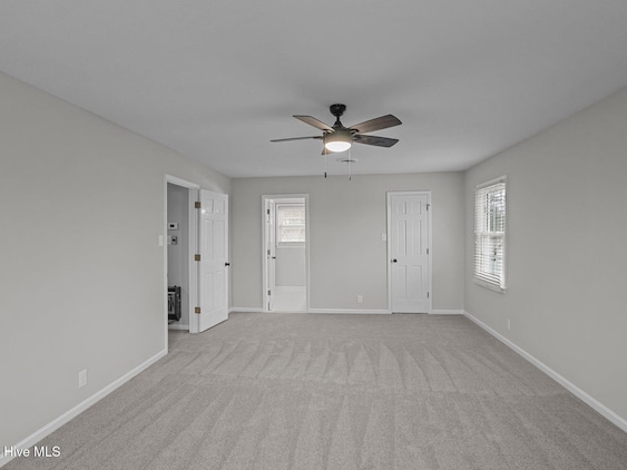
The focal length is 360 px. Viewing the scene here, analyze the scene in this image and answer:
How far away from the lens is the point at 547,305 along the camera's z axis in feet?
11.6

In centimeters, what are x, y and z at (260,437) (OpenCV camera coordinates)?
(-37, 139, 247)

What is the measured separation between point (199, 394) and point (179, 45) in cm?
268

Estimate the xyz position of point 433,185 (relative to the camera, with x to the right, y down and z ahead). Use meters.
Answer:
(2.03, -0.83, 6.07)

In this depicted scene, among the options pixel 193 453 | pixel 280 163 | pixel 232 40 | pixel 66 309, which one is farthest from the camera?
pixel 280 163

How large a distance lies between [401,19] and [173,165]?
11.2 ft

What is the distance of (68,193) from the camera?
2.76 m

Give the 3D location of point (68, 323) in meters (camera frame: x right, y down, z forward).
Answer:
(-1.86, 0.67, 2.75)

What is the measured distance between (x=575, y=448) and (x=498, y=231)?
2.90 metres

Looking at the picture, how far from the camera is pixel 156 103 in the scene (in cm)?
280

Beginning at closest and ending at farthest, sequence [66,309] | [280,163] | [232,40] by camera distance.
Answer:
[232,40] < [66,309] < [280,163]

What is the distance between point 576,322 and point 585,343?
7.3 inches

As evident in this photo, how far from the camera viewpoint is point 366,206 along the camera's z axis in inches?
244

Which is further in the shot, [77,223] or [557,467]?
[77,223]

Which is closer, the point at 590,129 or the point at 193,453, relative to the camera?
the point at 193,453

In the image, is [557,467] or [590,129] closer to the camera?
[557,467]

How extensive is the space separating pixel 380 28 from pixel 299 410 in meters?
2.66

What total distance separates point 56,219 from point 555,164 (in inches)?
168

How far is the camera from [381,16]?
66.5 inches

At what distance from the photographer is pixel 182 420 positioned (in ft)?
8.83

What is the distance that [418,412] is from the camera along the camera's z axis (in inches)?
110

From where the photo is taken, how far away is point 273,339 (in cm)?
476

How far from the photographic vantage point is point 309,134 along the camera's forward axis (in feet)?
12.0
